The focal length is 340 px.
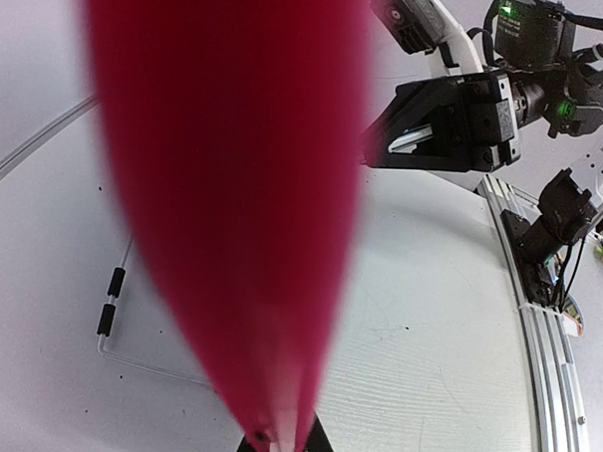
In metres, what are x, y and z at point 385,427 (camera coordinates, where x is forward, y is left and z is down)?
(0.250, -0.073, 0.172)

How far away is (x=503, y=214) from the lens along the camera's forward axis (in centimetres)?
49.5

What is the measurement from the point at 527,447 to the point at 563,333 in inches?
7.20

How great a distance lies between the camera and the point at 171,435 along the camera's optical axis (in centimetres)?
20.3

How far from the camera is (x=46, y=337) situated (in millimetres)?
211

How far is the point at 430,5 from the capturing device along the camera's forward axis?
0.192m

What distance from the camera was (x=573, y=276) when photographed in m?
0.443

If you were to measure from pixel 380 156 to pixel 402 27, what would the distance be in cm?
10.2

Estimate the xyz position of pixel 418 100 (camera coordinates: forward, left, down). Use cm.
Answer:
(20.3, -7.7, -8.2)

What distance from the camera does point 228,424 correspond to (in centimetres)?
22.1

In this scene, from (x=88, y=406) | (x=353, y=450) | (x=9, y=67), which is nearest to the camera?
(x=88, y=406)

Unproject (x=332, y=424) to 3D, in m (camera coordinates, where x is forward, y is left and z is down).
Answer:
(0.243, -0.026, 0.161)

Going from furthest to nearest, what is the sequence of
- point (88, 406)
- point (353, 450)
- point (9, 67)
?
point (9, 67) → point (353, 450) → point (88, 406)

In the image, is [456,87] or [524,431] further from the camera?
[524,431]

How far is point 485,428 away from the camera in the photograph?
0.871ft

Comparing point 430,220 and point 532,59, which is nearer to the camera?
point 532,59

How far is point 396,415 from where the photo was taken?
0.259 metres

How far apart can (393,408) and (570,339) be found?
12.35 inches

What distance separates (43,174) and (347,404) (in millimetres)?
392

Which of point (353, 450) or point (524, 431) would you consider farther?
point (524, 431)

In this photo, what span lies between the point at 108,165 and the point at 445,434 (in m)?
0.448

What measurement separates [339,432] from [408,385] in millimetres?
81

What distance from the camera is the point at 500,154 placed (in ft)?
0.670
